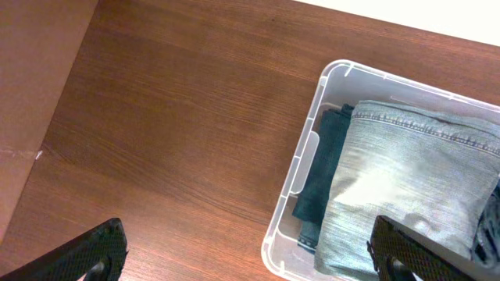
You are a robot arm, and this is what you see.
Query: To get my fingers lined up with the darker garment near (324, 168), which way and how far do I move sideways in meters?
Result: right 0.110
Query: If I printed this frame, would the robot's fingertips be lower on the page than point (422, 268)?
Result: no
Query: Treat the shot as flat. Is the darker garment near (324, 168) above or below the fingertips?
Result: above
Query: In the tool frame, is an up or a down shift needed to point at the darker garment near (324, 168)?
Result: down
